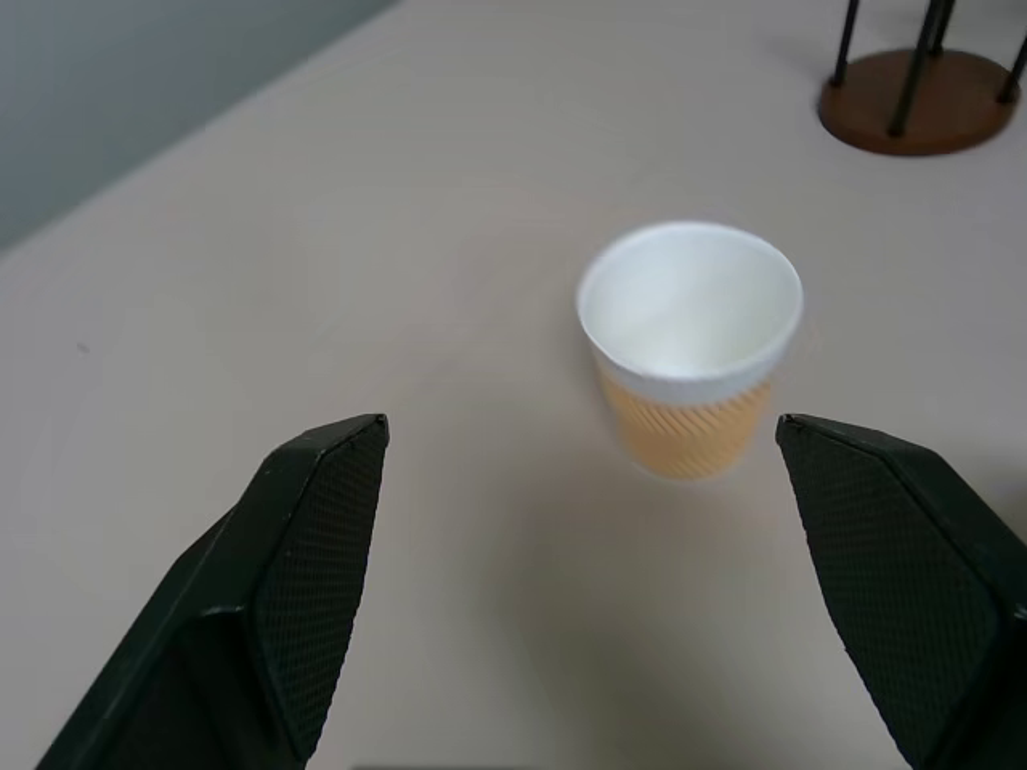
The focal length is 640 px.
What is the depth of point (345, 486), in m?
0.083
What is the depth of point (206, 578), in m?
0.060
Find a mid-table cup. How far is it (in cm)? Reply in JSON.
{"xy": [690, 345], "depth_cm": 23.8}
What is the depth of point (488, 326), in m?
0.333
